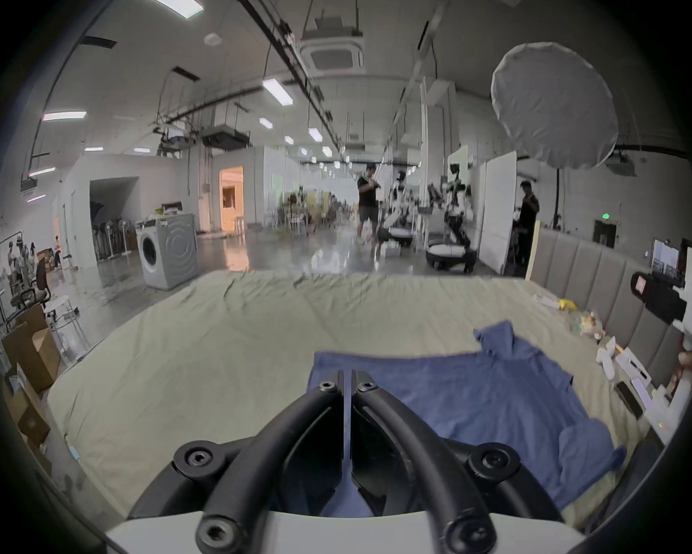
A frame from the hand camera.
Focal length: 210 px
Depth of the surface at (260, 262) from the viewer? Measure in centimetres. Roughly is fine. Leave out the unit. 325
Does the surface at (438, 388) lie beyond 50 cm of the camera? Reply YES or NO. NO
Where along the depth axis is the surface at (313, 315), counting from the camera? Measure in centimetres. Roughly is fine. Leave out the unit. 66
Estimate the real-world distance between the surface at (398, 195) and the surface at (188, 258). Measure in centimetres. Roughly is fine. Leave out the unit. 365
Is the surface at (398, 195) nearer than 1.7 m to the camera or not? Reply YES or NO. NO
